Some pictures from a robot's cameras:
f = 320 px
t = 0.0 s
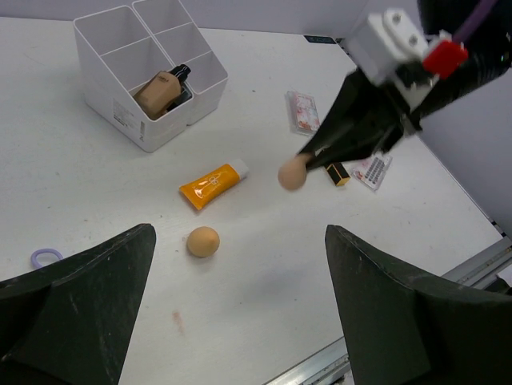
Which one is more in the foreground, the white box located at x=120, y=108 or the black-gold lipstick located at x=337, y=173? white box
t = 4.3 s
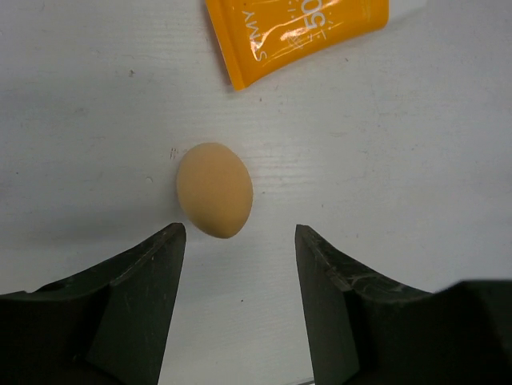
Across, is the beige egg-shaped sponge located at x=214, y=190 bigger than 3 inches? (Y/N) N.
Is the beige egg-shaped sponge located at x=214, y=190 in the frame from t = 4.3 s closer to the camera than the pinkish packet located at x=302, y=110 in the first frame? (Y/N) Y.
